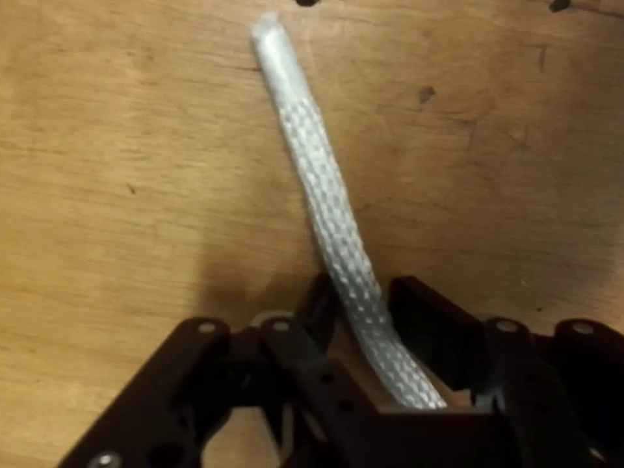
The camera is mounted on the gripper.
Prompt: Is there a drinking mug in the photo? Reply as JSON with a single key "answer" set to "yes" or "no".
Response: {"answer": "no"}

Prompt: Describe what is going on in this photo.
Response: A dark mechanical gripper reaches in from the bottom of the view, with a pale woven strand between its fingers. The strand extends away over a brown wood surface that has a few dark marks on it.

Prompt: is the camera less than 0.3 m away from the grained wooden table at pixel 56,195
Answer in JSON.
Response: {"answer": true}

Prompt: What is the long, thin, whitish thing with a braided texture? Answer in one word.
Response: Cord

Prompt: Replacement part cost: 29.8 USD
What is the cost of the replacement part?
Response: 29.8 USD

